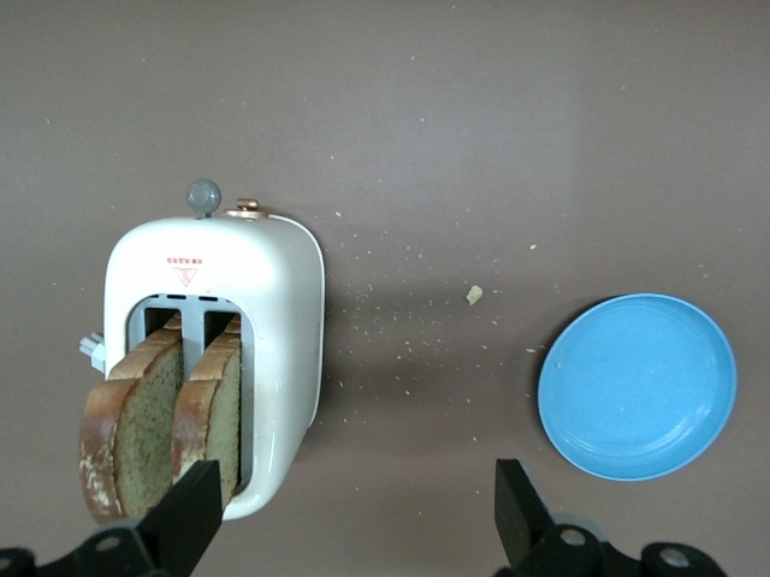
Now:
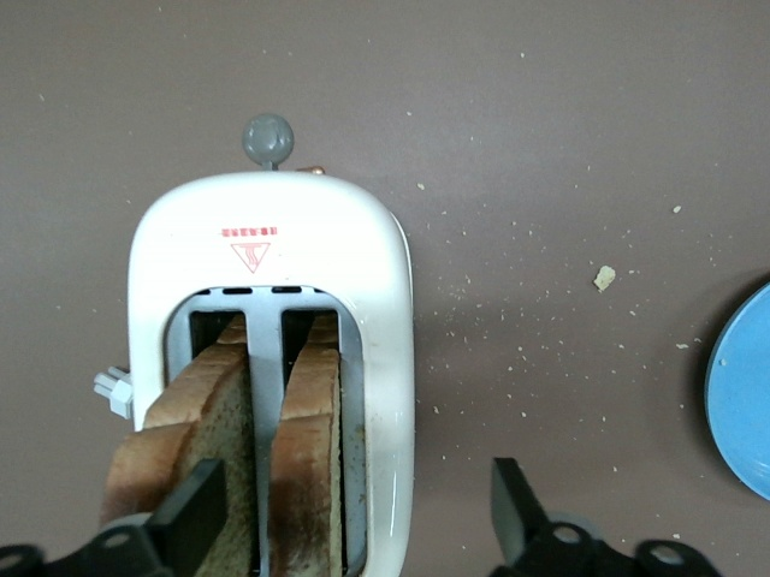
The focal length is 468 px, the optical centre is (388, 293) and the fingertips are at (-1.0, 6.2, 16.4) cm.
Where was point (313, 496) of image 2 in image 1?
[197, 423]
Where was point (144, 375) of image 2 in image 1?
[113, 346]
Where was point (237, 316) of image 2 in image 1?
[178, 312]
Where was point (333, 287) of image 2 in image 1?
[237, 300]
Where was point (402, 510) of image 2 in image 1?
[280, 447]
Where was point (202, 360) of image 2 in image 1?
[150, 339]
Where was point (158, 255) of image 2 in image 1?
[125, 270]
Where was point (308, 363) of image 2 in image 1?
[216, 347]
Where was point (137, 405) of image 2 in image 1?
[107, 365]
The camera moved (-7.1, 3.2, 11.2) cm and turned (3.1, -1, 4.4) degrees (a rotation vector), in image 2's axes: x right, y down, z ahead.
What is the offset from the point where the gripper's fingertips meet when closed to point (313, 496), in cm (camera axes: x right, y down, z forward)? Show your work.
In image 1: (197, 423)
Lens distortion: small
With the camera's turn undone = (197, 423) rotated by (-3.1, 1, -4.4) degrees = (215, 464)
Shift in x = 215 − 313 = -98 px
Pixels from centre = 215 − 388 = -173 px
Depth = (focal length × move right − pixels from centre × move ahead) / shift = (468 × (-7.1) − (-173) × 11.2) / (-98) = (-3322.8 − (-1937.6)) / (-98) = -1385.2 / (-98) = 14.1 cm
Right of the camera = (x − centre x) × depth / focal length = (313 − 388) × 14.1 / 468 = -2.3 cm
Down from the camera = (y − centre y) × depth / focal length = (496 − 293) × 14.1 / 468 = 6.1 cm
From the fingertips = (right, down, depth) − fingertips = (-2.3, 6.1, 14.1) − (-1.0, 6.2, 16.4) = (-1.3, -0.1, -2.3) cm
Between the fingers? yes
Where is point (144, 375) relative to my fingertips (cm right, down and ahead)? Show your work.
In image 1: (113, 346)
Lens distortion: small, but the shift is too small to rely on once the turn is undone
Estimated depth ≈ 20.9 cm
Right of the camera = (x − centre x) × depth / focal length = (144 − 388) × 20.9 / 468 = -10.9 cm
Down from the camera = (y − centre y) × depth / focal length = (375 − 293) × 20.9 / 468 = 3.7 cm
From the fingertips = (right, down, depth) − fingertips = (-10.9, 3.7, 20.9) − (-1.0, 6.2, 16.4) = (-9.9, -2.5, 4.5) cm
Between the fingers? no
